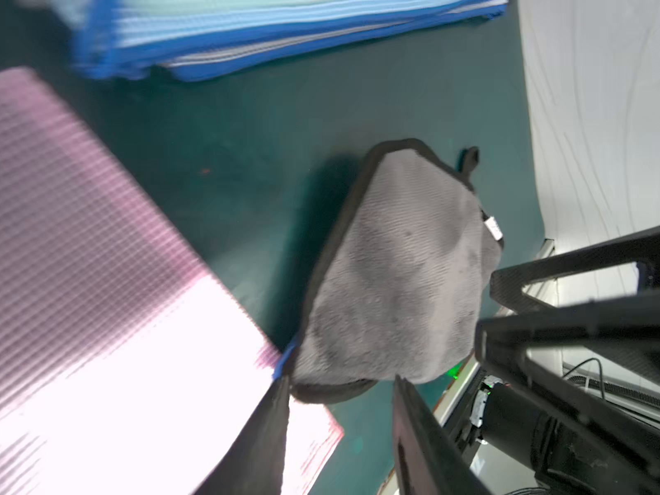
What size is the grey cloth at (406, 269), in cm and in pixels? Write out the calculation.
Actual size ≈ 13.5 cm
Edges: (373, 379), (440, 163)
Size in the image = √((440 − 373)² + (379 − 163)²) = 226 px
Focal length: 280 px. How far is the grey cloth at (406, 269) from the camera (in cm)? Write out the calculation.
Distance from the camera = focal length × actual size / size in the image = 280 × 13.5 / 226 = 16.7 cm
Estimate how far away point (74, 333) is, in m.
0.106
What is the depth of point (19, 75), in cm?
9.2
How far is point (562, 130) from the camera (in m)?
0.381
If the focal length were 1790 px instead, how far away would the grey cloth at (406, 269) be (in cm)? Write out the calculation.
Distance from the camera = focal length × actual size / size in the image = 1790 × 13.5 / 226 = 106.9 cm
